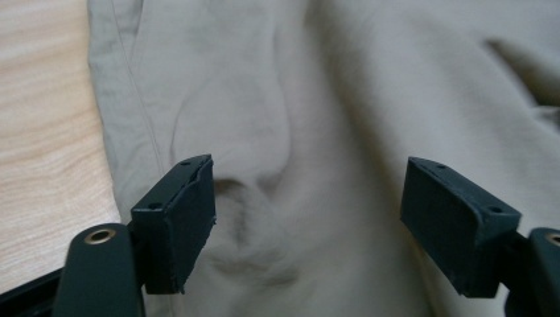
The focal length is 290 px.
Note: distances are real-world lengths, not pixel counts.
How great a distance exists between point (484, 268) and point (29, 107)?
0.224 meters

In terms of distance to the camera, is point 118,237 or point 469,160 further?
point 469,160

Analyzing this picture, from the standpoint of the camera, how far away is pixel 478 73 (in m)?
0.190

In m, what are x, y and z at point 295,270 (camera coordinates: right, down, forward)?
(0.006, 0.043, 0.111)

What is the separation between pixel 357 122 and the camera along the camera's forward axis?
16.8 cm

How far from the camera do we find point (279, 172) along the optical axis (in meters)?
0.144

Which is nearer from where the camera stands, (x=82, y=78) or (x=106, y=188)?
(x=106, y=188)

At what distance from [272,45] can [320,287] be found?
15.3cm

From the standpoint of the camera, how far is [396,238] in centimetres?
12.4

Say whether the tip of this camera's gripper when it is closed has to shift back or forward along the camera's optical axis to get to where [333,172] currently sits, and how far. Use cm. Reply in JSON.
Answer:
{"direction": "forward", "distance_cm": 3.8}

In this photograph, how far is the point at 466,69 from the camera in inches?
7.57

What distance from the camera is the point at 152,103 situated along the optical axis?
0.166 meters

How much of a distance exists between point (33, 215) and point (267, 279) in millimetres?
117

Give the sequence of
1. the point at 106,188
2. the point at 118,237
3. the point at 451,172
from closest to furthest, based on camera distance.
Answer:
1. the point at 118,237
2. the point at 451,172
3. the point at 106,188

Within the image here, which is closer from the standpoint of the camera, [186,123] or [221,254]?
[221,254]

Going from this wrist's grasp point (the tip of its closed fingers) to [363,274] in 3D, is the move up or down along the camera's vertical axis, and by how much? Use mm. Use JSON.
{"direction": "down", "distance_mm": 38}

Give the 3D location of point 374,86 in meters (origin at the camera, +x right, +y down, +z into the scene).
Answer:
(0.056, -0.043, 0.171)

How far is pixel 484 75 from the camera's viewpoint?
18.9 cm

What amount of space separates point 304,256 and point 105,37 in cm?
18.9

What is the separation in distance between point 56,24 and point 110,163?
0.133 m

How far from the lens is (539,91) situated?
19.9 cm

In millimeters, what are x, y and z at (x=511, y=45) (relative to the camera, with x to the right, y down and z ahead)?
(171, -84, 210)

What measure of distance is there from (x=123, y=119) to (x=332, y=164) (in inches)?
4.71

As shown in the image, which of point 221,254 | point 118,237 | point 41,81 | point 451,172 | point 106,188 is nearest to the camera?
point 118,237

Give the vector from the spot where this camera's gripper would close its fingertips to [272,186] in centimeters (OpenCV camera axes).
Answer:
(-1.3, 0.6, 2.7)

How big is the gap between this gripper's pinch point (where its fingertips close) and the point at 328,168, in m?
0.043

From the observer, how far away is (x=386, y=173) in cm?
14.7
